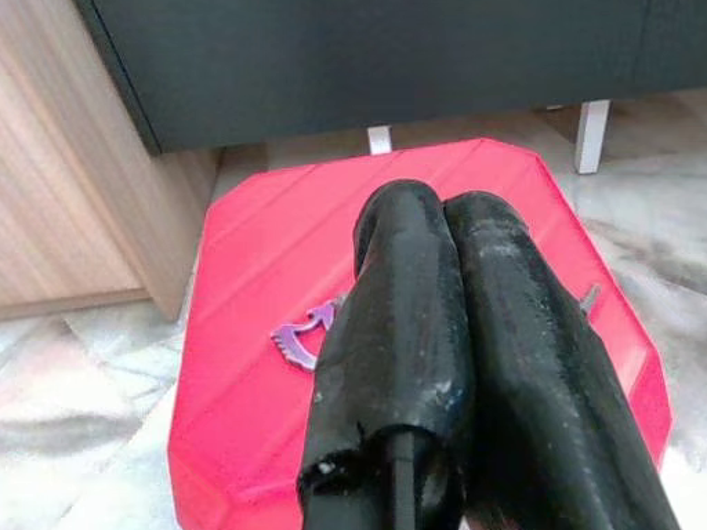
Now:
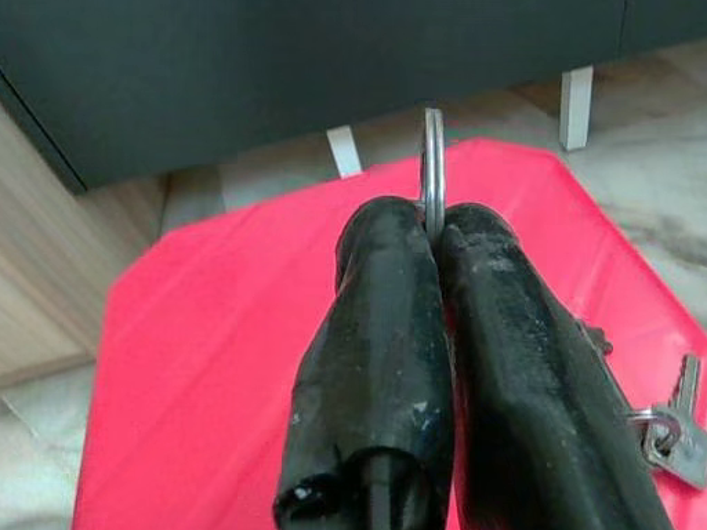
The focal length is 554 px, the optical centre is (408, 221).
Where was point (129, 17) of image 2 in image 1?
[221, 14]
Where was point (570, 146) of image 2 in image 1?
[582, 170]
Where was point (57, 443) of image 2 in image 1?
[107, 361]
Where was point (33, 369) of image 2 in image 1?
[97, 297]
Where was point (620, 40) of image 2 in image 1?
[632, 80]
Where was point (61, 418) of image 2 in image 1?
[112, 342]
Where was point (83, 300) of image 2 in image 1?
[147, 243]
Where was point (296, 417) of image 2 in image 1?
on the gripper
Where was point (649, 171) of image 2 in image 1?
[650, 200]
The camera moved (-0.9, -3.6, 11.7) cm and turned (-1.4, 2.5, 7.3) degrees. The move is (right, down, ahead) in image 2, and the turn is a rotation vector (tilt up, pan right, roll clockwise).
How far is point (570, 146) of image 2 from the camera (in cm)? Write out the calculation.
Match in image 1: (582, 170)
Lens distortion: small
Corrected for the turn = (582, 170) rotated by (1.4, -2.5, -7.3) degrees = (548, 137)
Parallax in x = 548 − 570 = -22 px
Pixels from centre = 548 − 408 = 140 px
Depth = (focal length × move right − pixels from centre × move ahead) ÷ parallax = (554 × (-0.9) − 140 × 11.7) ÷ (-22) = (-498.6 − 1638) ÷ (-22) = -2136.6 ÷ (-22) = 97.1 cm
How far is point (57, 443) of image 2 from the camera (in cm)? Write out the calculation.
Match in image 1: (107, 361)
Lens distortion: small
Corrected for the turn = (107, 361) rotated by (1.4, -2.5, -7.3) degrees = (97, 389)
Parallax in y = 389 − 443 = -54 px
Pixels from centre = 389 − 221 = 168 px
Depth = (focal length × move down − pixels from centre × move ahead) ÷ parallax = (554 × (-3.6) − 168 × 11.7) ÷ (-54) = (-1994.4 − 1965.6) ÷ (-54) = -3960 ÷ (-54) = 73.3 cm
